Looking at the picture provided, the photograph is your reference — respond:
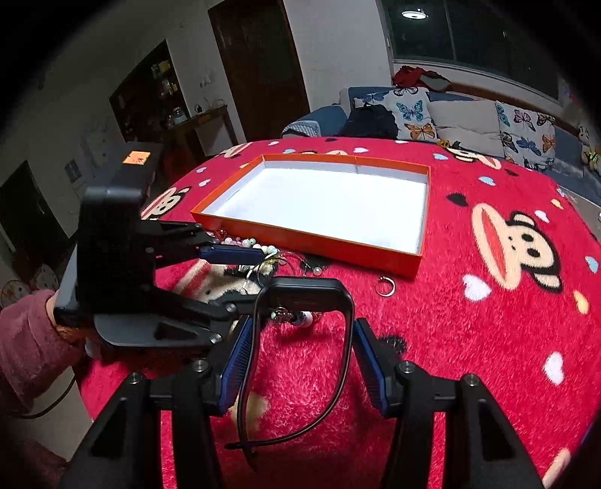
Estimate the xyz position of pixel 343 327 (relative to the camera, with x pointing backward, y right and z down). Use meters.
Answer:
(-0.175, 0.033, 0.053)

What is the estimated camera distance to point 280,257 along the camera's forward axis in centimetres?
24.1

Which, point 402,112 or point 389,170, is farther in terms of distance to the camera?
point 402,112

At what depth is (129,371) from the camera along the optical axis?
16.9cm

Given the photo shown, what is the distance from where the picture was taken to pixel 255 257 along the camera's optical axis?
0.701 feet

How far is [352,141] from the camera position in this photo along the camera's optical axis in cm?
47.1

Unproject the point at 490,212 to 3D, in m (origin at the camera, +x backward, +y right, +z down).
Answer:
(-0.229, 0.254, -0.064)

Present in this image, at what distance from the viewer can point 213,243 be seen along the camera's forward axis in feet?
0.639

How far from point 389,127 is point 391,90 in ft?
1.533

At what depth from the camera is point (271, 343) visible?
0.573 ft

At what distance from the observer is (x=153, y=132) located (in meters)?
2.931

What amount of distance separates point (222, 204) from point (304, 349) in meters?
0.275

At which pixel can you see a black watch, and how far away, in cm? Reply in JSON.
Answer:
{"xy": [304, 297], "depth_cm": 12.6}

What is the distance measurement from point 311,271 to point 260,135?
2.615m

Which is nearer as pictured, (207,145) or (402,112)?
(402,112)

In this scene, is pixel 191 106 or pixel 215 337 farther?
pixel 191 106

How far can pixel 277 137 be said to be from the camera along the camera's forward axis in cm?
230.4

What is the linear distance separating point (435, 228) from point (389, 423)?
0.210m
